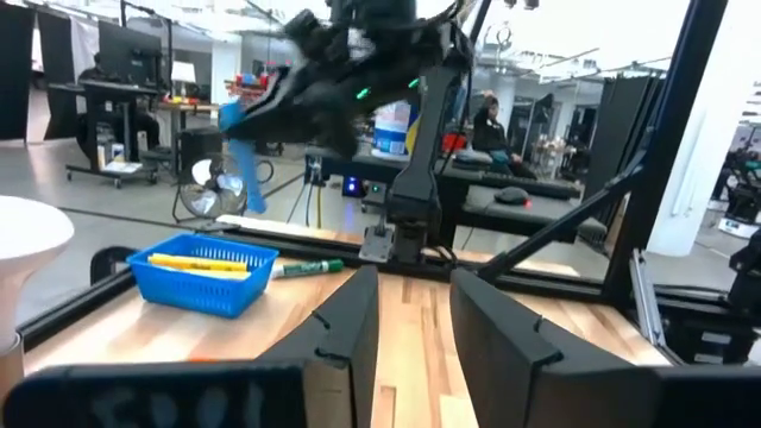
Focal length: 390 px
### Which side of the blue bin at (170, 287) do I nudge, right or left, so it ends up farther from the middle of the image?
Right.

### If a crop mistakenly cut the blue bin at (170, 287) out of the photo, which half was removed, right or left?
Left.

